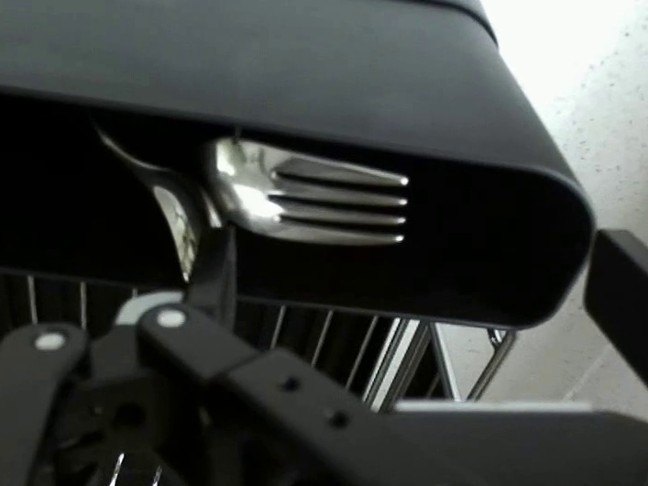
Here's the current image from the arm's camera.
How big is the fork at (291, 196) along its longest side? No need to be exact. ~2 inches
So how far away from us is the fork at (291, 196) in this picture? No need to be exact. ~7 inches
